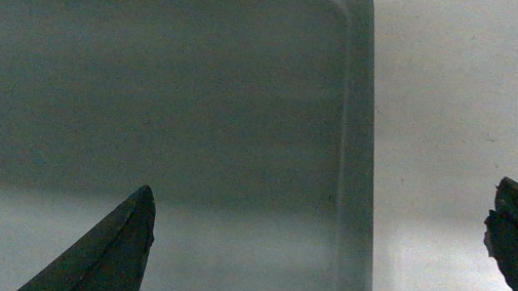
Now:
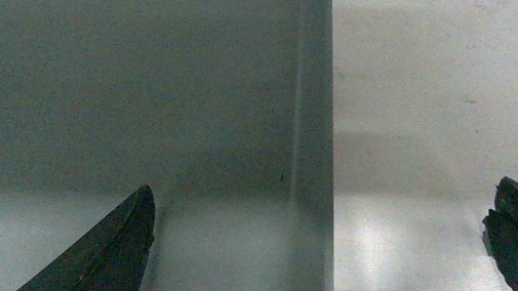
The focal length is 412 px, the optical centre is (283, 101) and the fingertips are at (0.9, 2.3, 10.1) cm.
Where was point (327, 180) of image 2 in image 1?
[368, 193]
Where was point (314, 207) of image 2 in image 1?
[357, 217]
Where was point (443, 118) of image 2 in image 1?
[466, 153]
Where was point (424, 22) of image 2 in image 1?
[451, 68]
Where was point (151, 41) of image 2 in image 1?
[209, 72]
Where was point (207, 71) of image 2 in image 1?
[257, 99]
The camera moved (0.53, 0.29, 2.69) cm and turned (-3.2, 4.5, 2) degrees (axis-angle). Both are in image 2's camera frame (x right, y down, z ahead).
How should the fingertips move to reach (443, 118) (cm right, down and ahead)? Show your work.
In image 1: (466, 153)
Lens distortion: small
With the camera's turn undone = (466, 153) rotated by (3.2, -4.5, -2) degrees = (429, 123)
Parallax in x = 429 - 443 = -14 px
Pixels from centre = 429 - 283 = 146 px
Depth = (focal length * move right - pixels from centre * move ahead) / parallax = (412 * 0.53 - 146 * 2.69) / (-14) = (218.36 - 392.74) / (-14) = -174.38 / (-14) = 12.5 cm
Right of the camera = (x - centre x) * depth / focal length = (443 - 283) * 12.5 / 412 = 4.9 cm
Down from the camera = (y - centre y) * depth / focal length = (118 - 101) * 12.5 / 412 = 0.5 cm
From the fingertips = (right, down, depth) - fingertips = (4.9, 0.5, 12.5) - (0.9, 2.3, 10.1) = (4.0, -1.8, 2.4) cm
Between the fingers? no
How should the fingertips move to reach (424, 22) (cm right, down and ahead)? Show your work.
In image 1: (451, 68)
Lens distortion: small
With the camera's turn undone = (451, 68) rotated by (3.2, -4.5, -2) degrees = (414, 41)
Parallax in y = 41 - 22 = 19 px
Pixels from centre = 41 - 101 = -60 px
Depth = (focal length * move down - pixels from centre * move ahead) / parallax = (412 * 0.29 - (-60) * 2.69) / 19 = (119.48 - (-161.4)) / 19 = 280.88 / 19 = 14.8 cm
Right of the camera = (x - centre x) * depth / focal length = (424 - 283) * 14.8 / 412 = 5.1 cm
Down from the camera = (y - centre y) * depth / focal length = (22 - 101) * 14.8 / 412 = -2.8 cm
From the fingertips = (right, down, depth) - fingertips = (5.1, -2.8, 14.8) - (0.9, 2.3, 10.1) = (4.2, -5.1, 4.7) cm
Between the fingers? no
